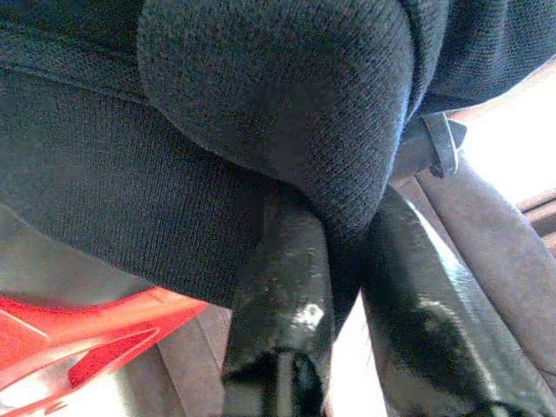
Q: What is the depth value of the point at column 234, row 75? Use cm. Reply in plain English.
A: Measured from the camera, the point at column 234, row 75 is 6.5 cm away.
Q: Check if the point at column 75, row 137 is closer to camera than the point at column 435, row 249. Write 1 for yes and 0 for no.
A: 0
Q: The point at column 325, row 160 closer than 10 cm to the lens? Write 1 for yes and 0 for no.
A: 1
Q: I'd like the distance from the camera to the point at column 437, row 36. Use cm. Reply in plain English.
A: Along the camera's viewing axis, the point at column 437, row 36 is 6.1 cm out.
Q: If I'm looking through this camera, how far away is the point at column 312, row 189? Use cm. Reply in plain English.
A: The estimated depth of the point at column 312, row 189 from the camera is 6.7 cm.
Q: How far does the point at column 325, row 160 sit from the point at column 312, row 189? Use cm. Reply in plain English.
A: The distance from the point at column 312, row 189 to the point at column 325, row 160 is 0.7 cm.
Q: depth of the point at column 166, row 244
Use cm. Reply in plain English.
A: The distance from the camera to the point at column 166, row 244 comes out to 10.5 cm.
Q: How far would I have to move to get from the point at column 166, row 244 to the point at column 75, row 137 in a straight line? Use cm. Reply in plain English.
A: A straight line from the point at column 166, row 244 to the point at column 75, row 137 would be 4.0 cm long.
